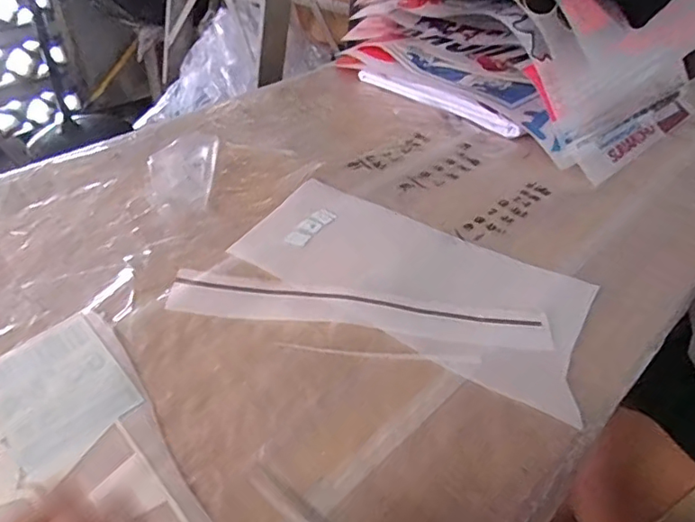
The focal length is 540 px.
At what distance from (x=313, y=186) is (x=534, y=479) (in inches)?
13.03

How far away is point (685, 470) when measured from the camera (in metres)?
0.433

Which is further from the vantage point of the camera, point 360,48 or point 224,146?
point 360,48

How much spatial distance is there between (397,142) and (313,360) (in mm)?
327

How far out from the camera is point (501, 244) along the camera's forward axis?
0.485 m

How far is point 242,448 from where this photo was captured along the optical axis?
0.330m

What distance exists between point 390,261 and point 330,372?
12.7 cm

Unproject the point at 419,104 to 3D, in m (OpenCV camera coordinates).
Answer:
(0.093, -0.204, 0.695)

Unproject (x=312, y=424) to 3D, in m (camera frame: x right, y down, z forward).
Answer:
(-0.022, 0.103, 0.343)

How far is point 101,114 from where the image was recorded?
7.405ft

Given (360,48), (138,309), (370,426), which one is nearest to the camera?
(370,426)

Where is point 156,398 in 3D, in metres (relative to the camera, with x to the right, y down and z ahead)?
(-0.126, 0.091, 0.356)

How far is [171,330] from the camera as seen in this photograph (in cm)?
39.6

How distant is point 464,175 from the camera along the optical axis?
57.0 centimetres

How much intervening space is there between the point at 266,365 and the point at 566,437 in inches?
7.90

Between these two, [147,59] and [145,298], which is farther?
[147,59]

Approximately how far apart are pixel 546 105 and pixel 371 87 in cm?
27.0

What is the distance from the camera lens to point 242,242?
1.550 feet

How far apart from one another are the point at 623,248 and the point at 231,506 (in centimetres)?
39.2

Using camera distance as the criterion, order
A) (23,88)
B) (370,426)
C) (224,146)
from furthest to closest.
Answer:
(23,88) > (224,146) > (370,426)

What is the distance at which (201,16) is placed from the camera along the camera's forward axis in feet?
5.052

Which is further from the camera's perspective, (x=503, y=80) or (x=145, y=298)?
(x=503, y=80)

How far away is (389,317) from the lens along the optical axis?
407 millimetres
